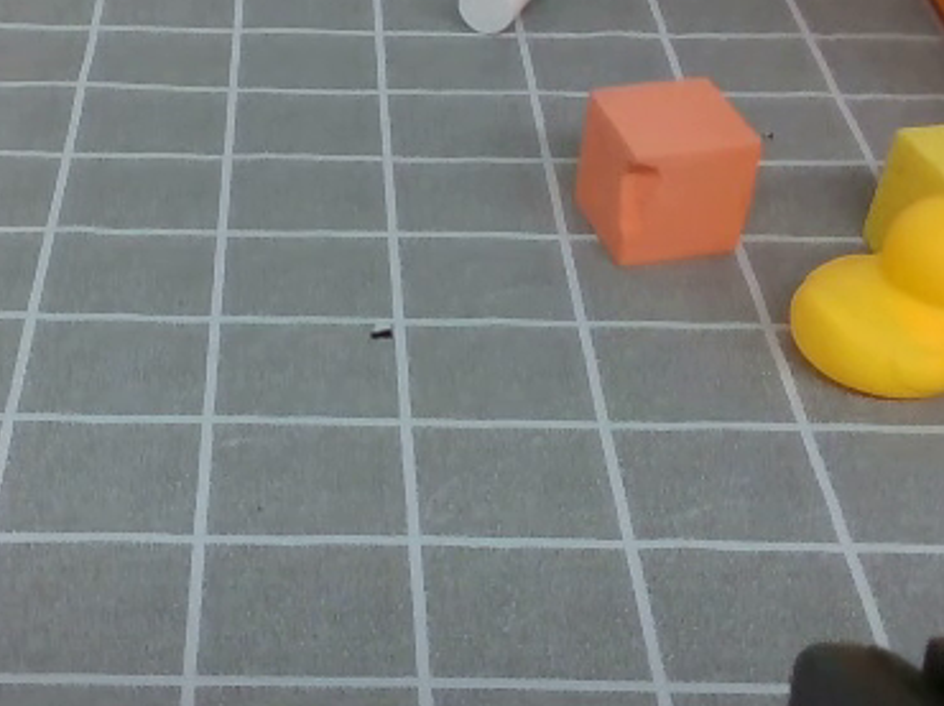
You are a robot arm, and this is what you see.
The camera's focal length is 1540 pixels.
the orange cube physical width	0.050 m
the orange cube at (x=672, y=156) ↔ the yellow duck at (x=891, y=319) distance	0.070 m
